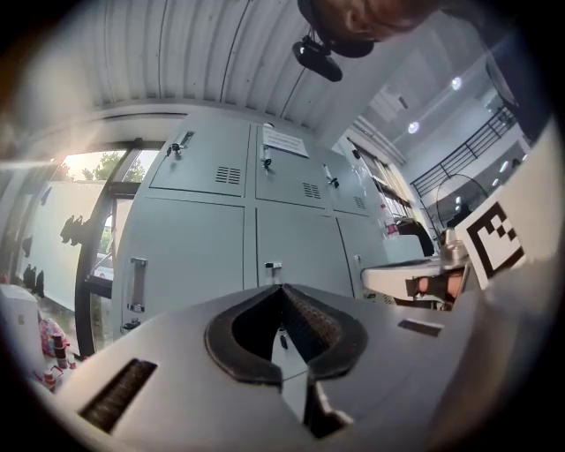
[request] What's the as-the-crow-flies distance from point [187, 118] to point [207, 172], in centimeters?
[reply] 35.0 centimeters
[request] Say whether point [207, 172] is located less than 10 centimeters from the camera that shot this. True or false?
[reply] False
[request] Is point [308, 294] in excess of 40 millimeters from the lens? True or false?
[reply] True
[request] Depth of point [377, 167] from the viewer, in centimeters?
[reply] 363.1 centimeters
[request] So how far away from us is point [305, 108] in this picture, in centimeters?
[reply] 129.3 centimeters
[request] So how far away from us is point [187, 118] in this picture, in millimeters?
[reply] 402 millimeters
